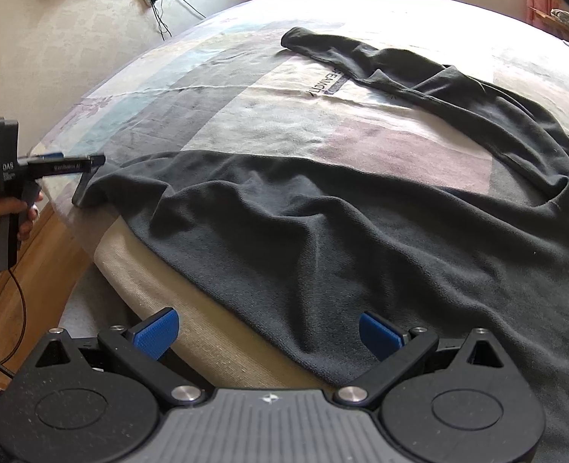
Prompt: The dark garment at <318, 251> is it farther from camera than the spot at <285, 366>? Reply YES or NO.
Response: YES

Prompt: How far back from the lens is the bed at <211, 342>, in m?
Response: It's roughly 0.186 metres from the lens.

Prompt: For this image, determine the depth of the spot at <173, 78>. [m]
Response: That's 0.529 metres.

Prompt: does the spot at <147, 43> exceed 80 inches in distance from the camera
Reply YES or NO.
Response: NO

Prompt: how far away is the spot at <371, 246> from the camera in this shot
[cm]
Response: Looks like 18.5 centimetres.

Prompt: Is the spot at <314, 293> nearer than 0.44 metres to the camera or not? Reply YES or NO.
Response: YES

